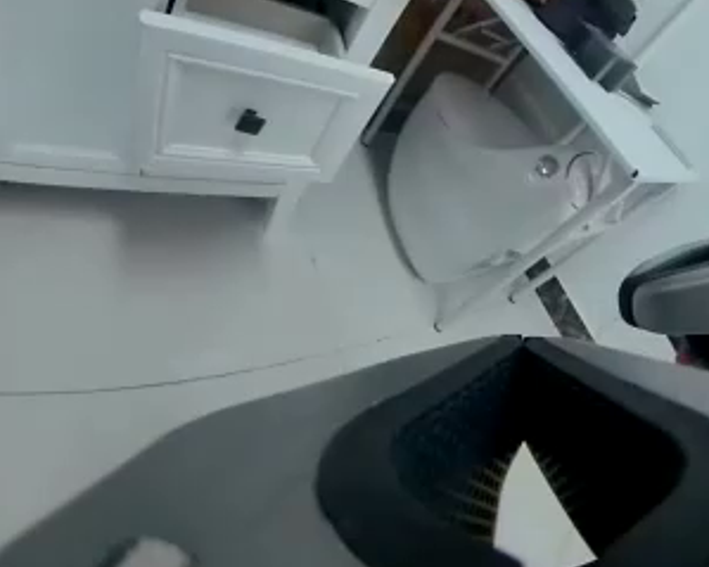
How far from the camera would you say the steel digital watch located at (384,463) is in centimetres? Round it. I'd need a view that shows the steel digital watch, and this one doesn't.
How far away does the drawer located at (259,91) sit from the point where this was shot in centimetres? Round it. Its depth is about 41 centimeters.
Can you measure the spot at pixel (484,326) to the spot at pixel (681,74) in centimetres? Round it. ~103 centimeters
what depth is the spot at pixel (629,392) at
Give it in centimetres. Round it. 6 centimeters.
